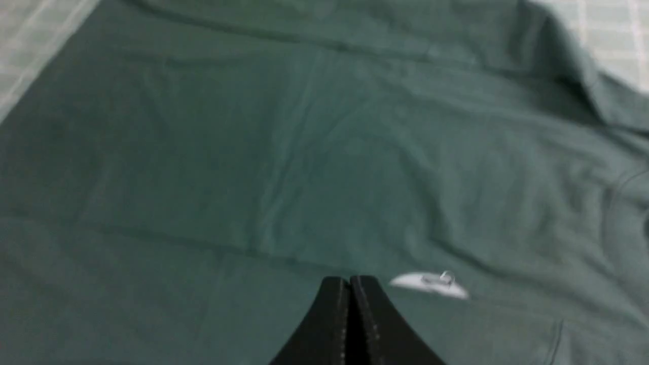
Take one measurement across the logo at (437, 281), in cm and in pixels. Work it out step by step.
Actual span ≈ 4.6 cm
Opposite edges: (399, 274), (462, 287)
Apparent span = √((462 - 399)² + (287 - 274)²) = 64 px
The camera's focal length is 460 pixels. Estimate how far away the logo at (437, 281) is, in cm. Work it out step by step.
Distance from the camera = focal length · actual span / apparent span = 460 · 4.6 / 64 = 33.1 cm
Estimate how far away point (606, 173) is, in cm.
36.3
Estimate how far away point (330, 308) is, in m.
0.095
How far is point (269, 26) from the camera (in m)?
0.496
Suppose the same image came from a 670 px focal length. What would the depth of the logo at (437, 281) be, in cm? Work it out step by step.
Distance from the camera = focal length · actual span / apparent span = 670 · 4.6 / 64 = 48.2 cm
